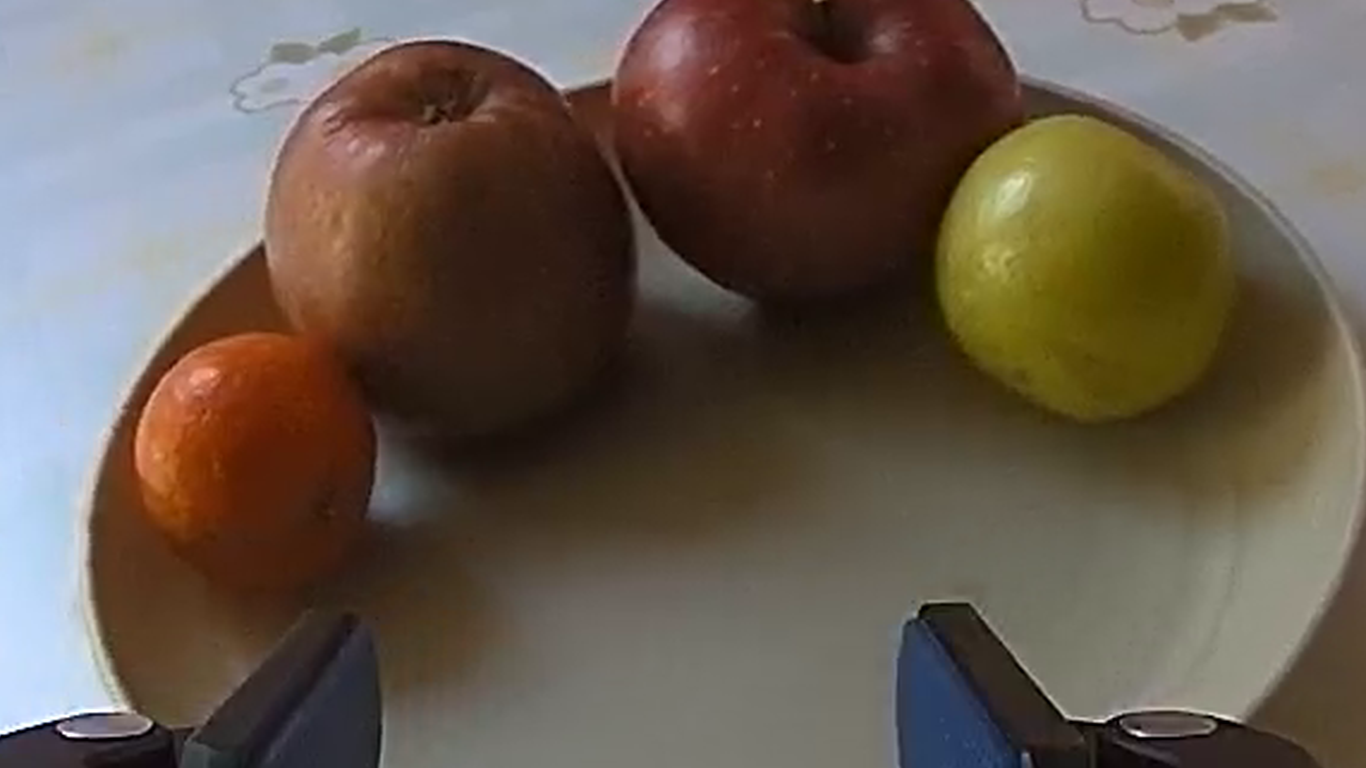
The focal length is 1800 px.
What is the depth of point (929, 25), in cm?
29.0
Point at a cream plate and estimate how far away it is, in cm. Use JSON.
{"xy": [723, 757], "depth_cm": 23.7}
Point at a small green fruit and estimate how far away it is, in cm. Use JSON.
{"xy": [1087, 266], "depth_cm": 25.7}
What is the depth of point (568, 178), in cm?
28.1
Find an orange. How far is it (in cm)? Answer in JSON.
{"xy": [257, 462], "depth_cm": 25.8}
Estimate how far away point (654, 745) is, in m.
0.24
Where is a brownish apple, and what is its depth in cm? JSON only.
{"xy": [453, 235], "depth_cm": 27.2}
